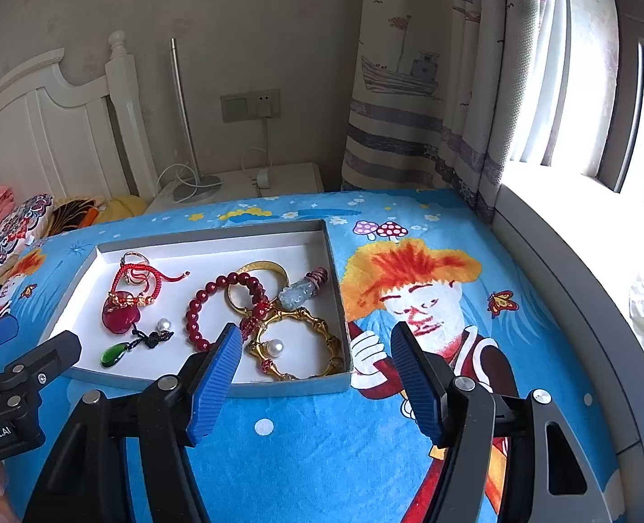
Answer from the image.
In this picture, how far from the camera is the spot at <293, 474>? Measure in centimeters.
Around 13.6 centimeters
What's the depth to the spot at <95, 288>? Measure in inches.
Around 9.8 inches
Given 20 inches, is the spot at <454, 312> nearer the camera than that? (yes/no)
Yes
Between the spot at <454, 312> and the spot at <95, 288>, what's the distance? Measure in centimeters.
Around 38.7 centimeters
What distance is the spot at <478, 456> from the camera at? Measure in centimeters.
Around 4.5 centimeters
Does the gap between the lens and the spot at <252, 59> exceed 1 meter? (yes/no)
No
